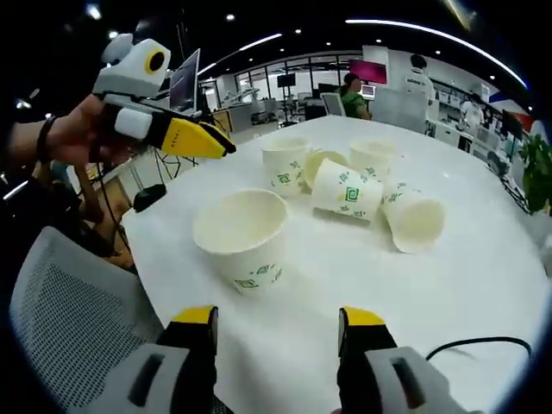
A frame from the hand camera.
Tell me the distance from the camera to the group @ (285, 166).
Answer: About 25.3 centimetres.
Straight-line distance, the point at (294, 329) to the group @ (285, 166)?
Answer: About 20.9 centimetres.
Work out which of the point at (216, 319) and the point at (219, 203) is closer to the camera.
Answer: The point at (216, 319).
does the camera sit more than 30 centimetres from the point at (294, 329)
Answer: No.
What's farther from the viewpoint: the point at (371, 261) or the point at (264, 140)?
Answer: The point at (264, 140).
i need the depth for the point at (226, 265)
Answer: About 12.0 centimetres.
